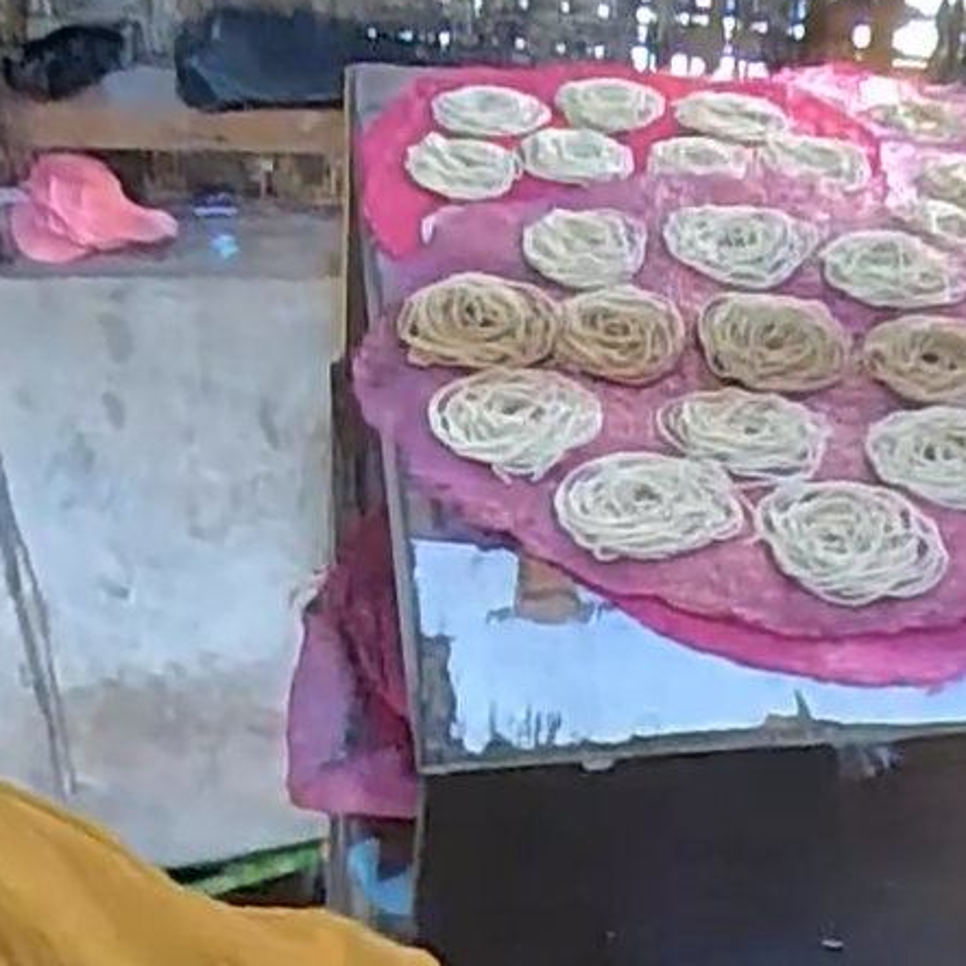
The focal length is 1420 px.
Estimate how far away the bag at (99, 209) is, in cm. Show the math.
Opposite edges: (6, 220), (176, 220)
True size ≈ 13.8 cm
Size in pixels = 176 - 6 = 170 px
Distance from the camera = focal length · true size / size in pixels = 1420 · 13.8 / 170 = 115.3 cm
